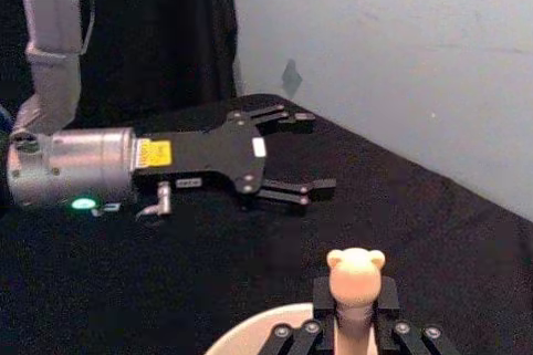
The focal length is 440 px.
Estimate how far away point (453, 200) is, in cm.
51.1
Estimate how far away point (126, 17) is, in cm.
83.8
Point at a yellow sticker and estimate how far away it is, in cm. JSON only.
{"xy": [153, 152], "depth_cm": 32.3}
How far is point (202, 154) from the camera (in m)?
0.331
